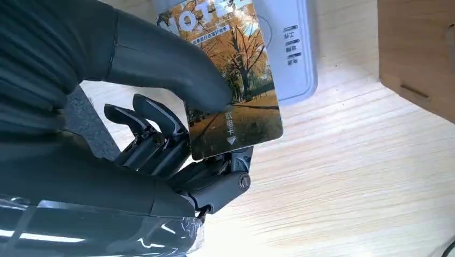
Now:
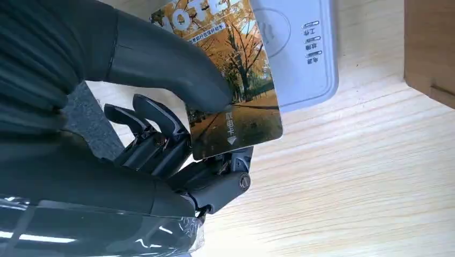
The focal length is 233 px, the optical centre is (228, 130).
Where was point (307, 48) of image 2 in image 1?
[287, 50]
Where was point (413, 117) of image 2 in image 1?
[389, 114]
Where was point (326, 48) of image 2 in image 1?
[305, 50]
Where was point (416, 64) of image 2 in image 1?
[389, 65]
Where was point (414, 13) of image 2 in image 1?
[386, 18]
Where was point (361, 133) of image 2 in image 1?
[342, 129]
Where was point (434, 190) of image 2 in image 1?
[410, 183]
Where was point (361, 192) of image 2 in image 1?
[344, 185]
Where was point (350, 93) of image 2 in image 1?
[330, 92]
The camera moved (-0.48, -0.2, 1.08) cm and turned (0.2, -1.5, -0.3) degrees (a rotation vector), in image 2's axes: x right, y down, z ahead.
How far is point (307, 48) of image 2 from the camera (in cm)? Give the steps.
Match in image 1: (287, 50)
Lens distortion: small
Without the rotation = (287, 50) rotated by (-0.2, 1.5, 0.3) degrees = (294, 51)
Disparity in x = 294 - 307 = -13 px
Pixels from centre = 294 - 228 = 66 px
Depth = (focal length * move right - pixels from centre * move ahead) / disparity = (233 * (-0.48) - 66 * 1.08) / (-13) = (-111.84 - 71.28) / (-13) = -183.12 / (-13) = 14.1 cm
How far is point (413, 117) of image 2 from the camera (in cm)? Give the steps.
Match in image 1: (389, 114)
Lens distortion: small
Without the rotation = (389, 114) rotated by (-0.2, 1.5, 0.3) degrees = (398, 115)
Disparity in x = 398 - 413 = -15 px
Pixels from centre = 398 - 228 = 170 px
Depth = (focal length * move right - pixels from centre * move ahead) / disparity = (233 * (-0.48) - 170 * 1.08) / (-15) = (-111.84 - 183.6) / (-15) = -295.44 / (-15) = 19.7 cm
